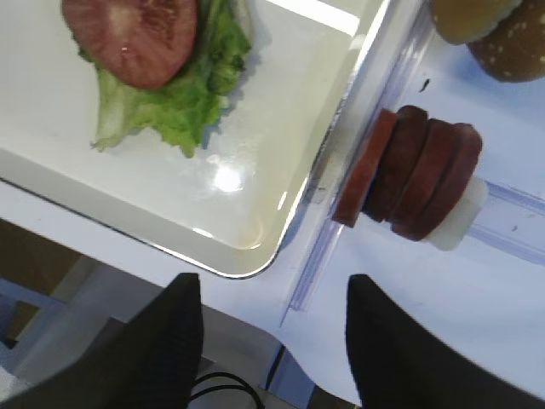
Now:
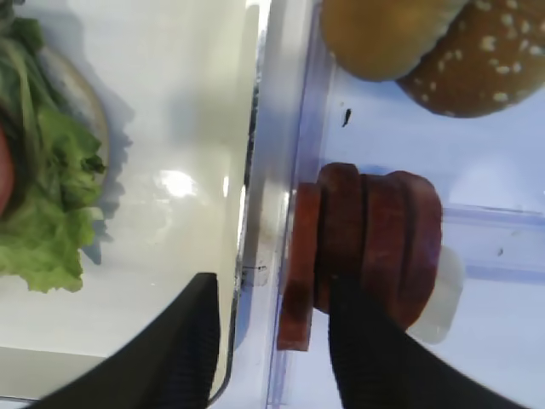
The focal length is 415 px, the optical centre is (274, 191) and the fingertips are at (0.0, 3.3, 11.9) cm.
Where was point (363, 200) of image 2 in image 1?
[426, 128]
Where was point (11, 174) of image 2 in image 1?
[191, 47]
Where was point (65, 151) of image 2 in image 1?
[227, 46]
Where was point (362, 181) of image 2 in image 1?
[428, 117]
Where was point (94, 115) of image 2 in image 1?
[247, 31]
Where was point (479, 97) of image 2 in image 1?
[531, 58]
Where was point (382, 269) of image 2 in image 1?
[427, 173]
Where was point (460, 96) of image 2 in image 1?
[518, 58]
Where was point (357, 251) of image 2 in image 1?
[412, 159]
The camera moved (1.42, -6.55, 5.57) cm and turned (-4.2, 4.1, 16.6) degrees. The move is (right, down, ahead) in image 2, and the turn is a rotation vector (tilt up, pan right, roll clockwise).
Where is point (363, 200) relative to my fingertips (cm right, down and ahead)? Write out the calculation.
Match in image 1: (426, 128)
Lens distortion: small
With the camera's turn undone = (426, 128) rotated by (4.2, -4.1, -16.6) degrees = (367, 62)
Shift in y = 62 - 200 = -138 px
Pixels from centre = 62 - 191 = -129 px
Depth = (focal length * move down - pixels from centre * move ahead) / shift = (415 * (-6.55) - (-129) * 5.57) / (-138) = (-2718.25 - (-718.53)) / (-138) = -1999.72 / (-138) = 14.5 cm
Right of the camera = (x - centre x) * depth / focal length = (363 - 274) * 14.5 / 415 = 3.1 cm
Down from the camera = (y - centre y) * depth / focal length = (200 - 191) * 14.5 / 415 = 0.3 cm
From the fingertips = (right, down, depth) - fingertips = (3.1, 0.3, 14.5) - (0.0, 3.3, 11.9) = (3.1, -3.0, 2.6) cm
If I closed now, would that point be between the fingertips? no
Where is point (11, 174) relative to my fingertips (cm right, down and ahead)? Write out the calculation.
Match in image 1: (191, 47)
Lens distortion: small
With the camera's turn undone = (191, 47) rotated by (4.2, -4.1, -16.6) degrees = (113, 45)
Shift in y = 45 - 174 = -129 px
Pixels from centre = 45 - 191 = -146 px
Depth = (focal length * move down - pixels from centre * move ahead) / shift = (415 * (-6.55) - (-146) * 5.57) / (-129) = (-2718.25 - (-813.22)) / (-129) = -1905.03 / (-129) = 14.8 cm
Right of the camera = (x - centre x) * depth / focal length = (11 - 274) * 14.8 / 415 = -9.4 cm
Down from the camera = (y - centre y) * depth / focal length = (174 - 191) * 14.8 / 415 = -0.6 cm
From the fingertips = (right, down, depth) - fingertips = (-9.4, -0.6, 14.8) - (0.0, 3.3, 11.9) = (-9.4, -3.9, 2.9) cm
If I closed now, would that point be between the fingertips? no
